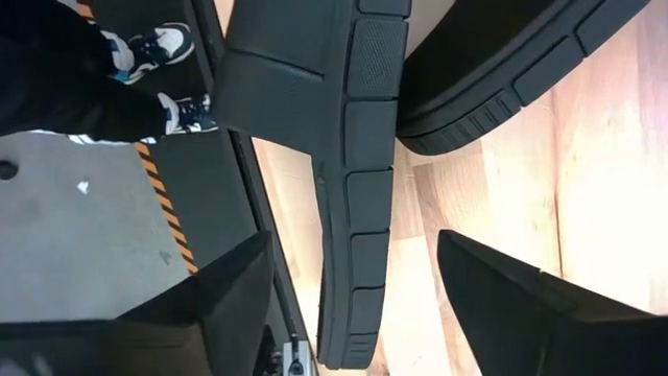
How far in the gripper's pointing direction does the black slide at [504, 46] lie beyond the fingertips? 3.2 centimetres
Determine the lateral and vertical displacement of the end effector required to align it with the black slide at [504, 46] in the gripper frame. right by 5.0 centimetres / up by 6.0 centimetres
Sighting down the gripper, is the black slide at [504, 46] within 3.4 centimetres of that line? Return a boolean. false
